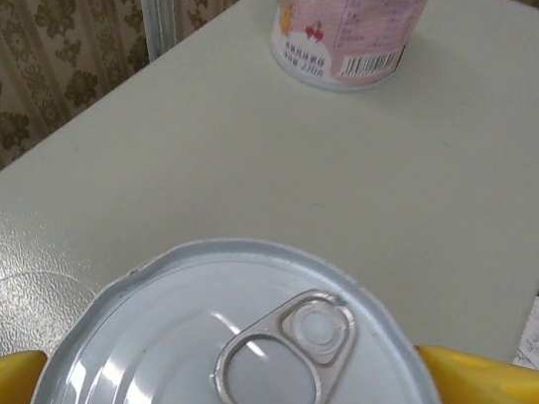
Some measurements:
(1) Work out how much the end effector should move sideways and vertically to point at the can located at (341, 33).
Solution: right: 0.055 m, up: 0.074 m
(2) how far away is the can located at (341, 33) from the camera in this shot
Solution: about 0.179 m
